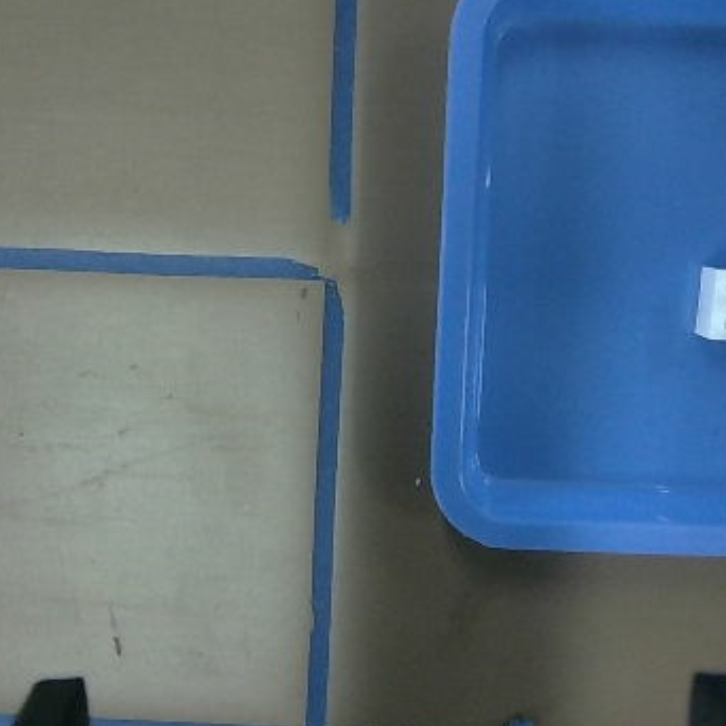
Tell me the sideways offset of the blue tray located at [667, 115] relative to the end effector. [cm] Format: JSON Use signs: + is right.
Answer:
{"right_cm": 14.7}
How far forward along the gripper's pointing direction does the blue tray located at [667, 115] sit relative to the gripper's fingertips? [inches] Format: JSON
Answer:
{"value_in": 12.3}
